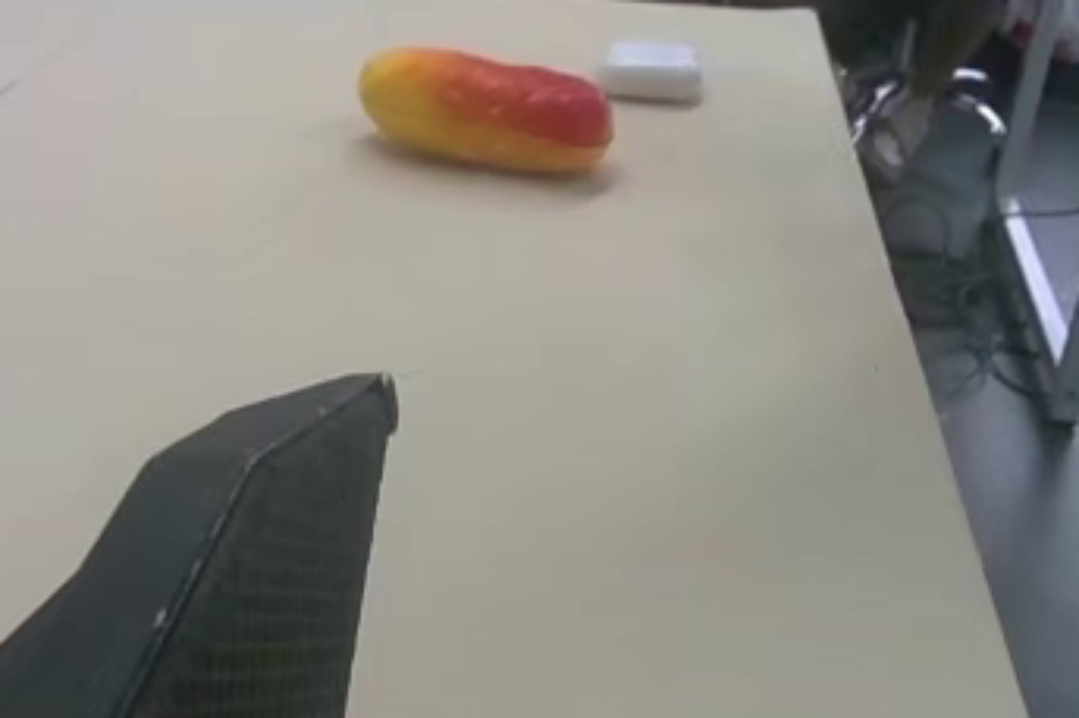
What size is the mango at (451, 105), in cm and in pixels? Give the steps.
Actual span: about 11.3 cm
Edge pixels: (358, 87), (610, 136)
Span in the image = sqrt((610 - 358)^2 + (136 - 87)^2) = 257 px
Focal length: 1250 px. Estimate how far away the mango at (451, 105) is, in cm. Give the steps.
Distance from the camera = focal length * actual span / span in the image = 1250 * 11.3 / 257 = 55.0 cm
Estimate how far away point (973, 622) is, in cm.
31.1
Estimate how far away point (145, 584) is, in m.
0.066
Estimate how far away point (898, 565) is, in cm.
32.9
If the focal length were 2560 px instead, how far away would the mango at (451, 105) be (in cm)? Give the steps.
Distance from the camera = focal length * actual span / span in the image = 2560 * 11.3 / 257 = 112.6 cm
